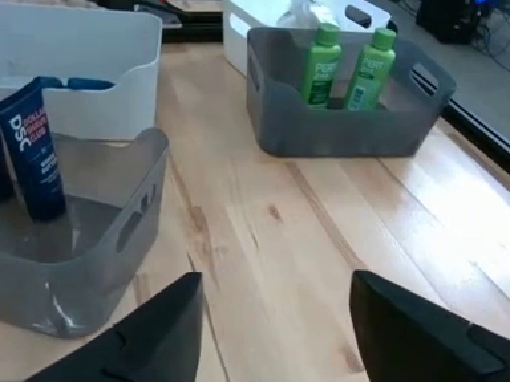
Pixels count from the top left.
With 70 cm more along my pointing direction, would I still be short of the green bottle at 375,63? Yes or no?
No.

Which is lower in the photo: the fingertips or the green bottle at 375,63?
The fingertips.

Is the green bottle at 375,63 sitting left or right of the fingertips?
Right.

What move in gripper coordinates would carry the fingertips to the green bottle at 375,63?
12.8 cm right / 5.2 cm up / 39.4 cm forward.

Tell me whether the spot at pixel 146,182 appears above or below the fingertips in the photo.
Above.

